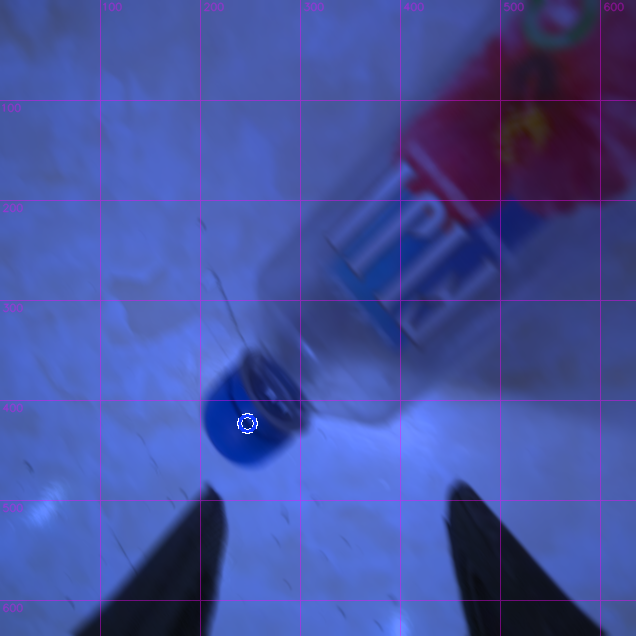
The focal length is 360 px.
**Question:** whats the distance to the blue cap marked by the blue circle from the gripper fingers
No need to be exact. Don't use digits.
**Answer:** Thirty-three millimetres.

